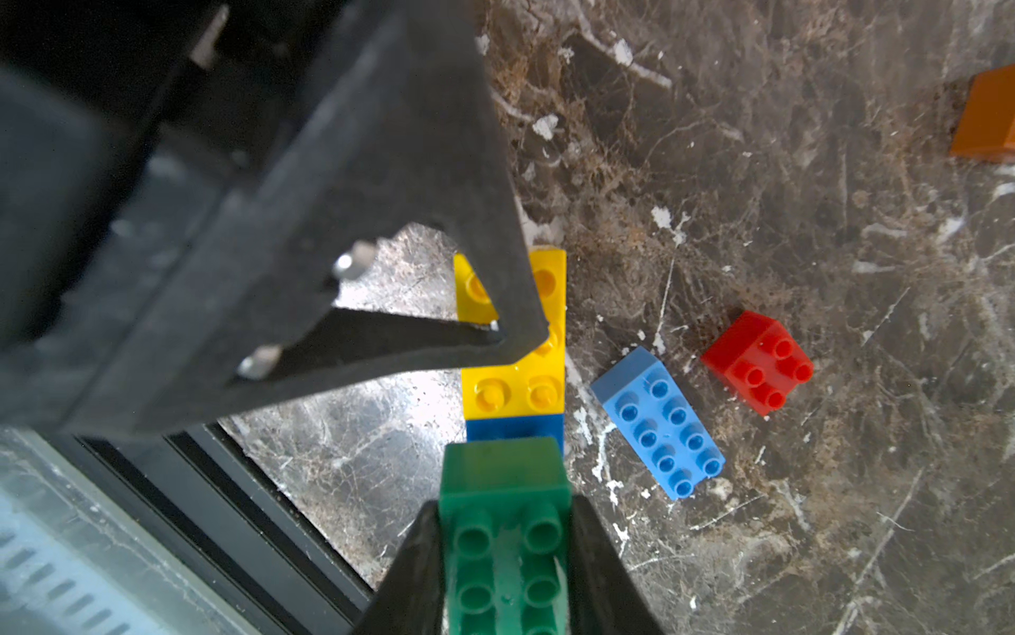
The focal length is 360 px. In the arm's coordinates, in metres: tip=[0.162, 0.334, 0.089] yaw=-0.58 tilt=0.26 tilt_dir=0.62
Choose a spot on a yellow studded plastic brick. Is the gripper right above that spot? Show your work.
Yellow studded plastic brick: at (519, 389)
Where the gripper would land: (508, 519)
Error right in the image ≈ 0.005 m
Error up in the image ≈ 0.027 m
Image right, in the arm's axes = (cos(yaw), sin(yaw)) = (cos(-0.58), sin(-0.58)) = (0.836, -0.548)
Image up, in the arm's axes = (-sin(yaw), cos(yaw)) = (0.548, 0.836)
Move = error right × image right + error up × image up = 0.005 × (0.836, -0.548) + 0.027 × (0.548, 0.836) = (0.019, 0.020) m
Goal = tip + move = (0.162, 0.334) + (0.019, 0.020) = (0.181, 0.354) m
Length of the move = √(0.019² + 0.020²) = 0.028 m
Lined up (within 0.02 m)? 0.028 ≥ 0.02, so no
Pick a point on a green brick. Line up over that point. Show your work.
Green brick: at (505, 488)
Where the gripper would land: (508, 519)
Error right in the image ≈ -0.001 m
Error up in the image ≈ 0.015 m
Image right, in the arm's axes = (cos(yaw), sin(yaw)) = (cos(-0.58), sin(-0.58)) = (0.836, -0.548)
Image up, in the arm's axes = (-sin(yaw), cos(yaw)) = (0.548, 0.836)
Move = error right × image right + error up × image up = -0.001 × (0.836, -0.548) + 0.015 × (0.548, 0.836) = (0.007, 0.013) m
Goal = tip + move = (0.162, 0.334) + (0.007, 0.013) = (0.169, 0.347) m
Length of the move = √(0.007² + 0.013²) = 0.015 m
Lined up before the move (within 0.02 m)? 0.015 < 0.02, so yes
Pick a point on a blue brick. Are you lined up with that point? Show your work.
Blue brick: at (639, 395)
Where the gripper would land: (508, 519)
Error right in the image ≈ 0.065 m
Error up in the image ≈ 0.004 m
Image right, in the arm's axes = (cos(yaw), sin(yaw)) = (cos(-0.58), sin(-0.58)) = (0.836, -0.548)
Image up, in the arm's axes = (-sin(yaw), cos(yaw)) = (0.548, 0.836)
Move = error right × image right + error up × image up = 0.065 × (0.836, -0.548) + 0.004 × (0.548, 0.836) = (0.057, -0.032) m
Goal = tip + move = (0.162, 0.334) + (0.057, -0.032) = (0.219, 0.302) m
Length of the move = √(0.057² + (-0.032)²) = 0.065 m
Lined up (within 0.02 m)? 0.065 ≥ 0.02, so no
